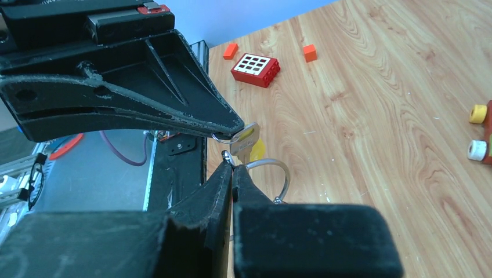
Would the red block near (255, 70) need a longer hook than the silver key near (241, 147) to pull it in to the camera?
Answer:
yes
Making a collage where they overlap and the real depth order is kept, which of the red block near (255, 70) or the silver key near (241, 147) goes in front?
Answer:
the silver key
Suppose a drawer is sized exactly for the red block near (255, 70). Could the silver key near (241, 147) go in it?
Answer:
yes
